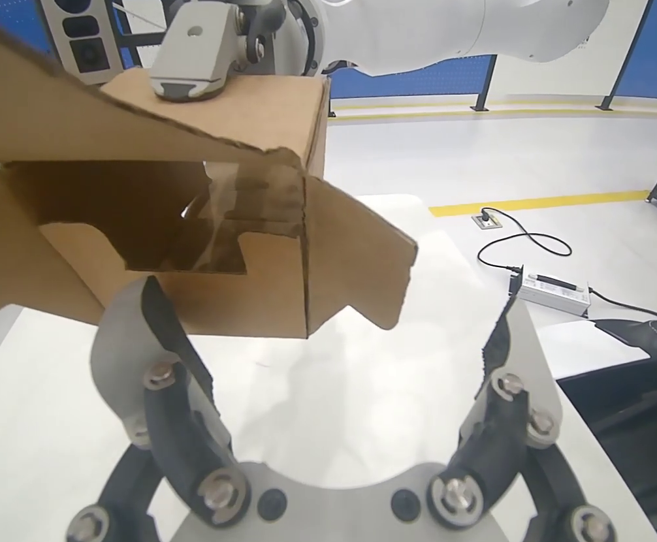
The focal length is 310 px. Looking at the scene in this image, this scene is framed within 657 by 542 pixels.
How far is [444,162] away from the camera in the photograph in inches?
85.31

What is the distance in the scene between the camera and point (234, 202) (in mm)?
190

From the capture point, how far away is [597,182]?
1895 mm

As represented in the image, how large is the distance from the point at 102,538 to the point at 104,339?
0.04 m

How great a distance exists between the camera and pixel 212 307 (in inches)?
4.77

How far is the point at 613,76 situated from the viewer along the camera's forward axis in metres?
2.79

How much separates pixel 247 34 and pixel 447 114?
11.114 ft

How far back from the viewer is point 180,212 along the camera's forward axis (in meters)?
0.15

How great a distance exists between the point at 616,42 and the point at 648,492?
3.91 metres

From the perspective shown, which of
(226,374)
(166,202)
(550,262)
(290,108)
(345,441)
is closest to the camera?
(290,108)

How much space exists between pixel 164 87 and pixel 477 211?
1.83m

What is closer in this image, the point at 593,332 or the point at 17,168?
the point at 17,168

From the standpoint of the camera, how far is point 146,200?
4.98 inches

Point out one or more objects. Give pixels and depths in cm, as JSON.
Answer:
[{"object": "tabletop", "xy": [42, 426], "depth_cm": 27.4}, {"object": "carton", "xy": [240, 294], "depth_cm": 11.5}]

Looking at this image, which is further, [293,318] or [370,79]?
[370,79]

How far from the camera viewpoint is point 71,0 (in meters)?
0.15

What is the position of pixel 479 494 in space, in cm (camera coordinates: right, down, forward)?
(2.7, 4.0, 5.2)

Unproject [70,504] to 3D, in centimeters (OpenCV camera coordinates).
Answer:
(-20.4, 18.3, 22.8)
